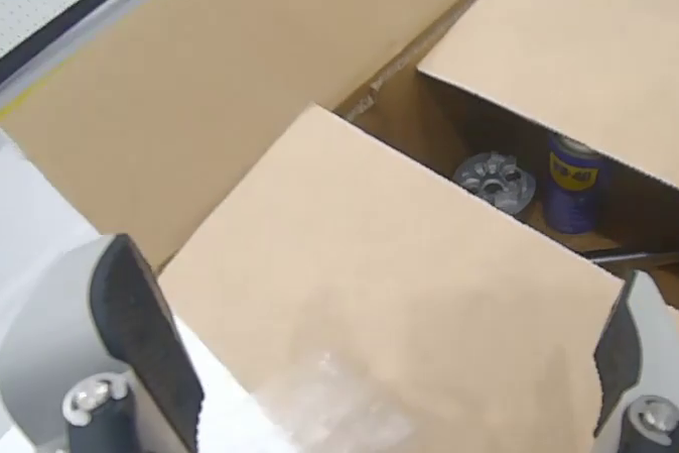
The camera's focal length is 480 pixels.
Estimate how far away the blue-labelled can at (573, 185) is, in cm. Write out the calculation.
Physical span ≈ 3.4 cm
Opposite edges: (547, 182), (602, 189)
Span in the image = sqrt((602 - 547)^2 + (189 - 182)^2) = 55 px
Distance from the camera = focal length * physical span / span in the image = 480 * 3.4 / 55 = 29.7 cm
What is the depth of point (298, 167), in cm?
23.8
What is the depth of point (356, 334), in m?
0.188
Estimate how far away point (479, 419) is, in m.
0.164
